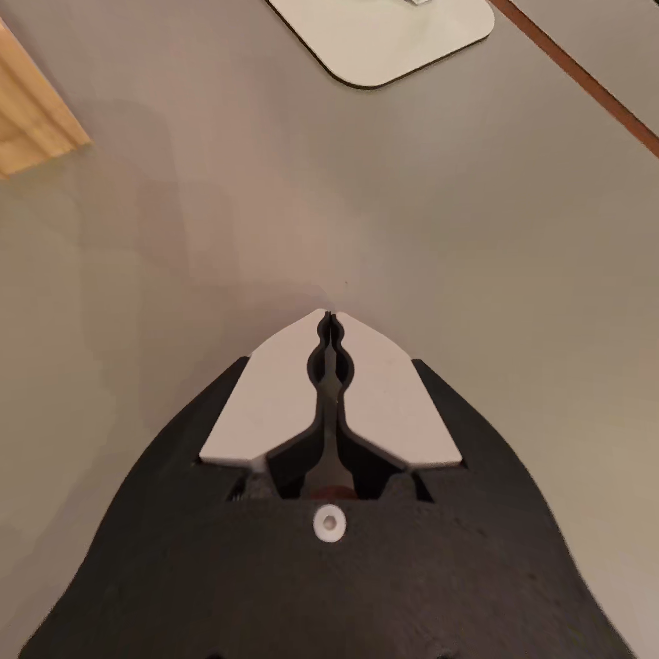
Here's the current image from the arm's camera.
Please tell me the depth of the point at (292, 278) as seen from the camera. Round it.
about 16 cm
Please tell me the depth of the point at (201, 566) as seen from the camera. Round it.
about 4 cm
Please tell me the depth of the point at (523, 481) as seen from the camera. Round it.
about 6 cm
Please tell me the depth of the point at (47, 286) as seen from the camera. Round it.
about 14 cm
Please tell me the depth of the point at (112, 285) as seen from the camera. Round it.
about 14 cm
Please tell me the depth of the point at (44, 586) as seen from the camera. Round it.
about 11 cm
